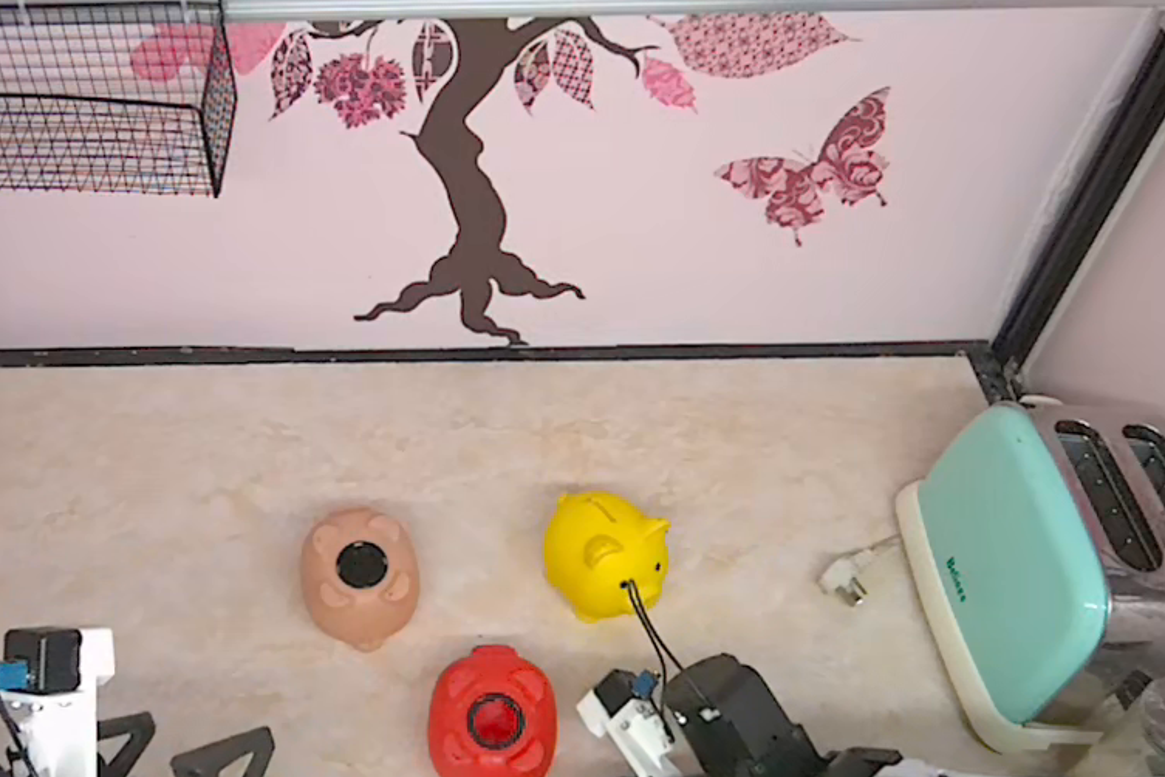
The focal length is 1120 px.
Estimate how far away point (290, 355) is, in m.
1.270
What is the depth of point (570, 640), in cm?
101.6
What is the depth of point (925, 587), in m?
1.017
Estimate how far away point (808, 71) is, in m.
1.045
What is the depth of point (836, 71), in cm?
104.0
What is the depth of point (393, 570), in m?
0.946
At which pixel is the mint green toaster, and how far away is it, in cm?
(1069, 561), 85.1 cm
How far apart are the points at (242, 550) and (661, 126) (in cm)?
57.3
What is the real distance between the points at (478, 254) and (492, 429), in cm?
18.9
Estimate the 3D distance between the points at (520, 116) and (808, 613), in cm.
53.8
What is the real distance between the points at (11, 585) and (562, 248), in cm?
65.2
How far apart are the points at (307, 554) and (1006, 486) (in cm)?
58.3
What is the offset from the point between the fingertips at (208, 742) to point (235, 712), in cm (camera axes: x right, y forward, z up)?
-3.9, 30.4, -5.2
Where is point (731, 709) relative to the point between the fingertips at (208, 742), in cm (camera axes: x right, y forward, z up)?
32.1, 4.1, 1.0
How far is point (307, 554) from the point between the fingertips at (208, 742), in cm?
32.5
